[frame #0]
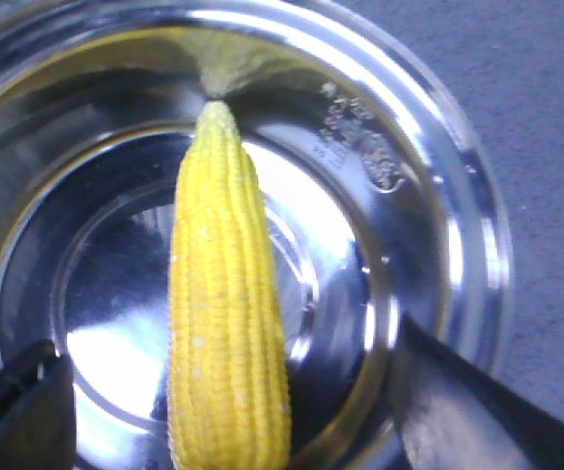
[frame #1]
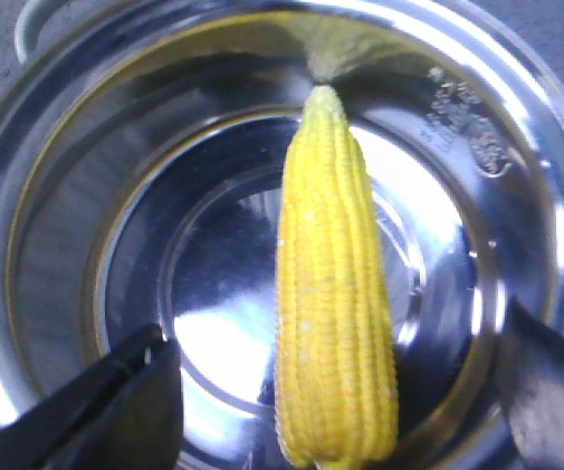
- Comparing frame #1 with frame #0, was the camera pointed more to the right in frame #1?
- No.
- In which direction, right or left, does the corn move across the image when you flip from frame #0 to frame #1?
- Right.
